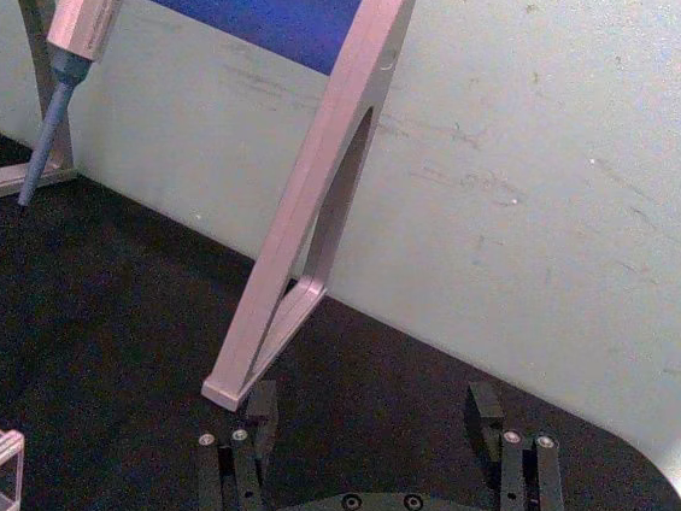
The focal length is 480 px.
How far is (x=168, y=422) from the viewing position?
27.7 centimetres

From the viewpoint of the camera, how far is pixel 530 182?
1.196 ft

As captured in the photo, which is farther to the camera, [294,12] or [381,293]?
[381,293]

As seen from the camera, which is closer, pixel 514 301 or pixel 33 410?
pixel 33 410

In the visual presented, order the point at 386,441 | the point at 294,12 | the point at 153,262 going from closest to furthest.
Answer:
the point at 294,12
the point at 386,441
the point at 153,262

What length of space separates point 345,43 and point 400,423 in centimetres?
25.1

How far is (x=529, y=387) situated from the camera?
0.425 m

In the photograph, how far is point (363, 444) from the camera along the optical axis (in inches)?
12.20

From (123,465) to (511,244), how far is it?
0.311 metres

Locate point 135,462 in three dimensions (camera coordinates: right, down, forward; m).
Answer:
(-0.107, 0.109, 0.251)

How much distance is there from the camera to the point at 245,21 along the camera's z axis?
0.264m

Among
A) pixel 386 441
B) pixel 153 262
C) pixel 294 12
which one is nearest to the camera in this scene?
pixel 294 12

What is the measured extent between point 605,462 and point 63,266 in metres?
0.450

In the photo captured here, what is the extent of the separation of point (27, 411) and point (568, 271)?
0.379 metres

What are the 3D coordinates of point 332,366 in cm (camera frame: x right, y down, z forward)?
(-0.6, 8.5, 36.3)

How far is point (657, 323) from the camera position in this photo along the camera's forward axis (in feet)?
1.225

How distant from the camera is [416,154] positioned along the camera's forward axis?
1.255 feet

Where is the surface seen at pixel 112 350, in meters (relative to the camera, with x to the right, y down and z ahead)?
(-0.146, 0.061, 0.308)

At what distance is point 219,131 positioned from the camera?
42.8 cm

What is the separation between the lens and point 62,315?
318 mm

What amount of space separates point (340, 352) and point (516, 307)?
156 millimetres

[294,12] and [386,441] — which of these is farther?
[386,441]

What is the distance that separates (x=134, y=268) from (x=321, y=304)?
0.522 ft
